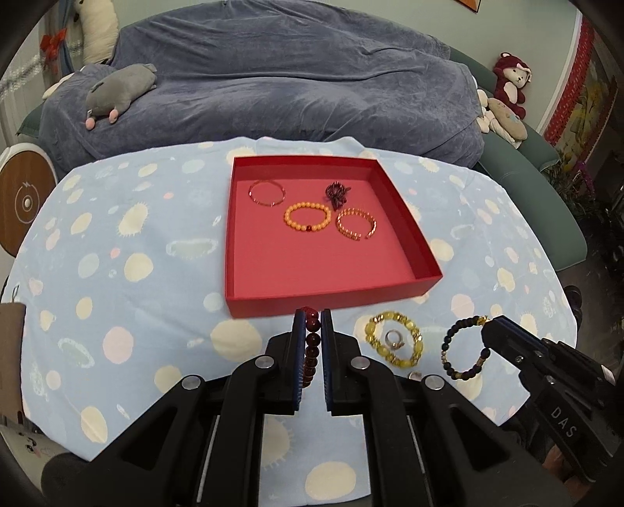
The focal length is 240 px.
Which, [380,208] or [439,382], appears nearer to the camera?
[439,382]

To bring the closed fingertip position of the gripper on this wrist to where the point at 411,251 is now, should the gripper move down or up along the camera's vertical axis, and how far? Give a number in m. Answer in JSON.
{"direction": "up", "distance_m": 0.037}

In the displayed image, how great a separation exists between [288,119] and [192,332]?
812 millimetres

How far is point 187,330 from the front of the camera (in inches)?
8.85

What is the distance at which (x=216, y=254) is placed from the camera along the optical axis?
0.941 ft

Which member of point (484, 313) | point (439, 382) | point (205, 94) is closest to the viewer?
point (439, 382)

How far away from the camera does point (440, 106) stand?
959mm

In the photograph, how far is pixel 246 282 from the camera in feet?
0.884

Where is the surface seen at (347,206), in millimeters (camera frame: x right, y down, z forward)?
(56, -73, 372)

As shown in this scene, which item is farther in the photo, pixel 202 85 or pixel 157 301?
pixel 202 85

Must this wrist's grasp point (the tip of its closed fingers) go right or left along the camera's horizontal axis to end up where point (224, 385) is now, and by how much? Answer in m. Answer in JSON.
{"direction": "left", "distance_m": 0.029}

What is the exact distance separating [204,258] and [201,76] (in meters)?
1.167

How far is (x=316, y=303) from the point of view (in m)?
0.240

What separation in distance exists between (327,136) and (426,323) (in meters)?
0.803

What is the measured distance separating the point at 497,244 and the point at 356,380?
1.614 feet

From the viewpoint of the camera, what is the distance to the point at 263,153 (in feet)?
1.419

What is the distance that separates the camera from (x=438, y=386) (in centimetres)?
5.9

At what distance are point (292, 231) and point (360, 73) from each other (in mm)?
1169

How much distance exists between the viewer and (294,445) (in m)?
0.173

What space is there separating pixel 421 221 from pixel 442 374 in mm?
253

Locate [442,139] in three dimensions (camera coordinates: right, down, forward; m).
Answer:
(0.616, -0.541, 0.929)

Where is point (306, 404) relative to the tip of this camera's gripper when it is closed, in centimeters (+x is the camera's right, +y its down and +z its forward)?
(-0.5, 11.2, 7.0)

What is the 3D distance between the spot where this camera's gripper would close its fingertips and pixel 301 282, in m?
0.151

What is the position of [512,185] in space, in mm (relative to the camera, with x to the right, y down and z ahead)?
(959, -328, 820)

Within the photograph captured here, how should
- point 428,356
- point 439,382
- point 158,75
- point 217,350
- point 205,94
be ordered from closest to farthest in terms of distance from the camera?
point 439,382
point 217,350
point 428,356
point 205,94
point 158,75

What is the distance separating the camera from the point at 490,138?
3.451 ft

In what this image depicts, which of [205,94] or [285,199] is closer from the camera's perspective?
[285,199]
